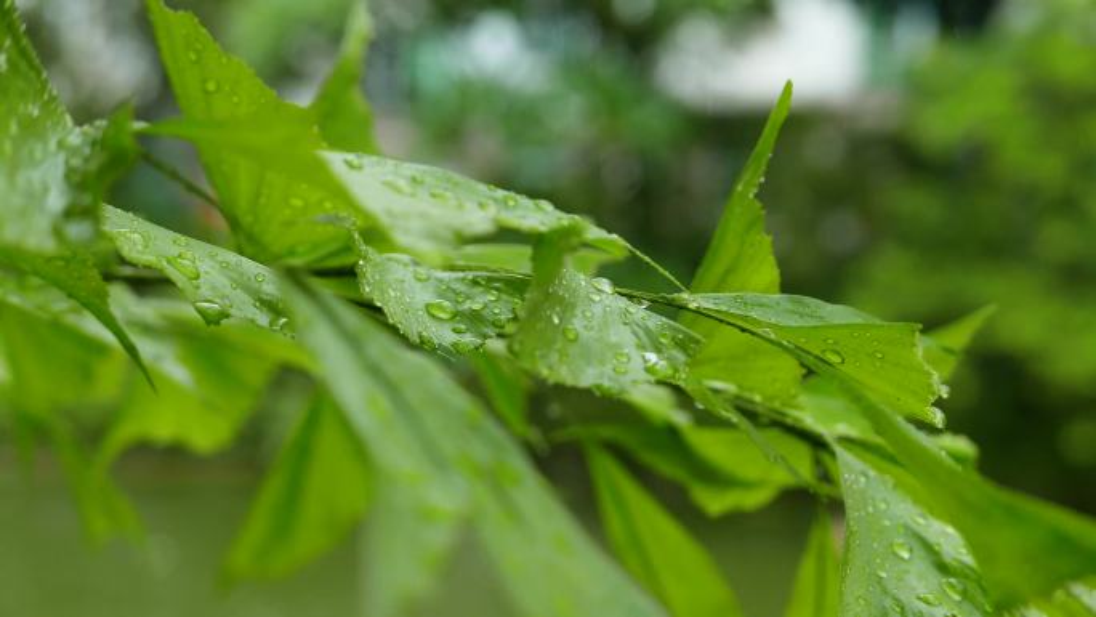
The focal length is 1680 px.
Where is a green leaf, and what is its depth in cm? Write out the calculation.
Location: (449, 205)
Opposite edges: (324, 161), (625, 244)
Span in the image = sqrt((625 - 324)**2 + (244 - 161)**2) = 312 px
Real span ~ 9.4 cm
Depth = focal length * real span / span in the image = 1680 * 9.4 / 312 = 50.6 cm
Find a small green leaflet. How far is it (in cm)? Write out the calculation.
Location: (744, 274)
Opposite edges: (741, 390), (789, 82)
Span in the image = sqrt((789 - 741)**2 + (390 - 82)**2) = 312 px
Real span ~ 12.3 cm
Depth = focal length * real span / span in the image = 1680 * 12.3 / 312 = 66.2 cm
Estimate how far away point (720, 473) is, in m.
0.881
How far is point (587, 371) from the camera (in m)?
0.552
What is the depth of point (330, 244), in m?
0.645
